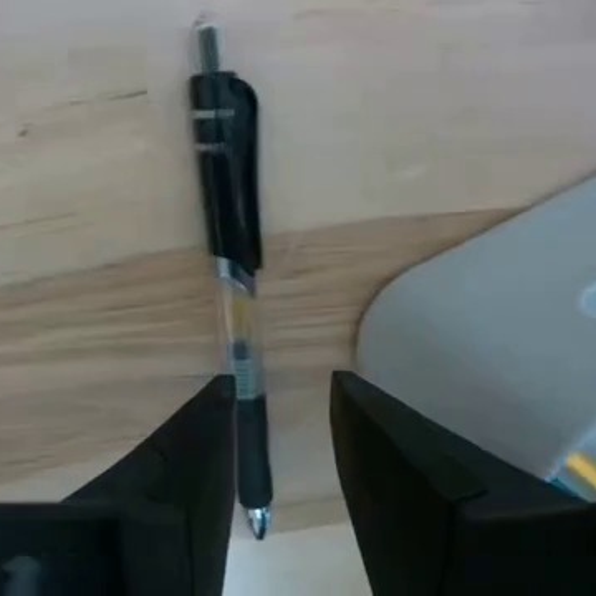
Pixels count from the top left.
What move do the gripper fingers need, in their own frame, to reach the pen at <224, 105> in cm? left: 1.2 cm; up: 5.6 cm; forward: 3.7 cm
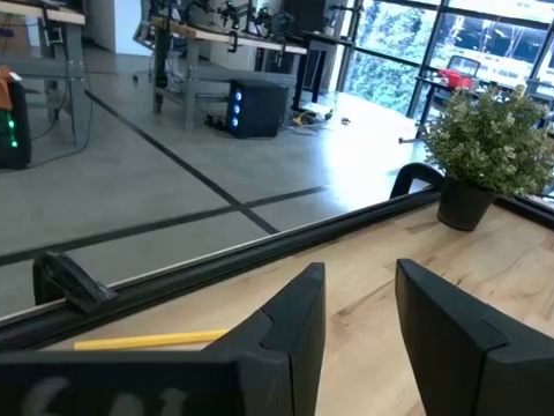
What move do the gripper fingers need, in their own frame, to reach the yellow pencil at <165, 340> in cm? left: 13.1 cm; down: 13.2 cm; forward: 13.5 cm
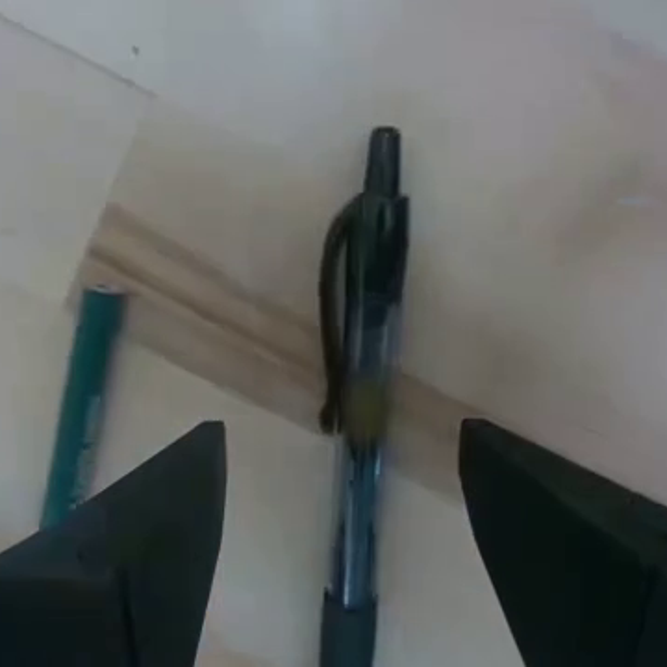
What move do the gripper fingers need, in their own frame, to reach the black rubber grip at <347, 623> in cm? right: 0.2 cm; down: 4.3 cm; back: 0.1 cm
